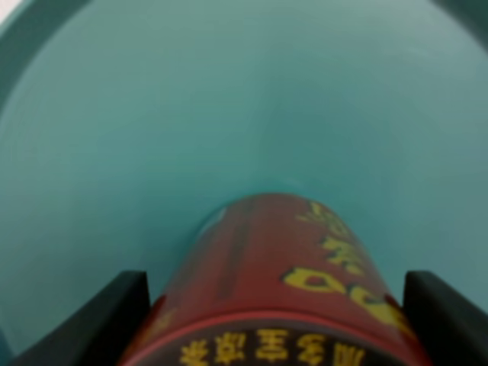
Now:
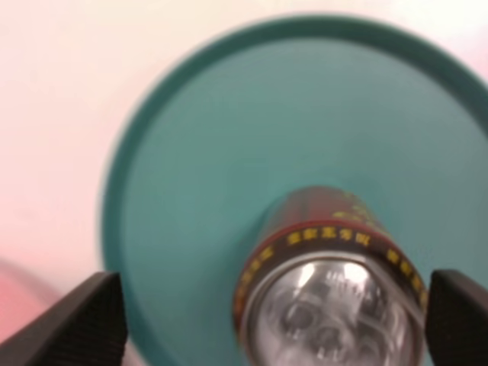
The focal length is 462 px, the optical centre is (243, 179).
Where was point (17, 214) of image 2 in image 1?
out of view
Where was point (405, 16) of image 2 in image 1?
out of view
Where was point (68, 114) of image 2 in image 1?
out of view
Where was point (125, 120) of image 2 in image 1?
out of view
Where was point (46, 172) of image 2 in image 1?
out of view
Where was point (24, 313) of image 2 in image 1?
out of view
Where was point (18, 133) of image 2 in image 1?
out of view
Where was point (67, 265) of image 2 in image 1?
out of view
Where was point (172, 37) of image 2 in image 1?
out of view
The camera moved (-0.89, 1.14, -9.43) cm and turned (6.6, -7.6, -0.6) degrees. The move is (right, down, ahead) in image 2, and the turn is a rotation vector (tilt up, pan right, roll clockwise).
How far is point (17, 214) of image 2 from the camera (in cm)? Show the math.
Match in image 1: out of view, so can't triangulate
Depth ~ 26.6 cm
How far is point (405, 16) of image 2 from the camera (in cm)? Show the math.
Match in image 1: out of view, so can't triangulate
Depth ~ 23.2 cm
